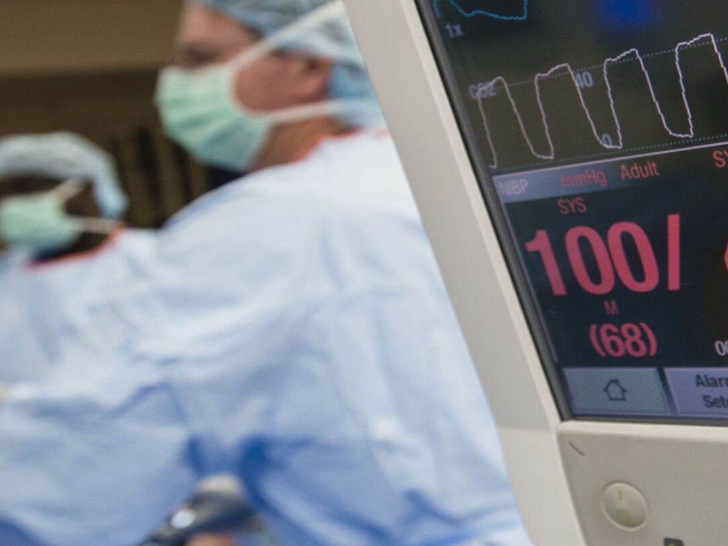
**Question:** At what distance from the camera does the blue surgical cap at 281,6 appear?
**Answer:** 106.0 cm

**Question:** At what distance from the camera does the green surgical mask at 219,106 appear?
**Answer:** 105.8 cm

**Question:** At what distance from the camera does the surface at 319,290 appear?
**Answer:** 84.5 cm

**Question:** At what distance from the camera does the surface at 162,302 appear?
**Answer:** 85.2 cm

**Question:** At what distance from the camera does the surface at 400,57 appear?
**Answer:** 49.1 cm

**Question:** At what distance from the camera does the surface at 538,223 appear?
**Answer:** 48.1 cm

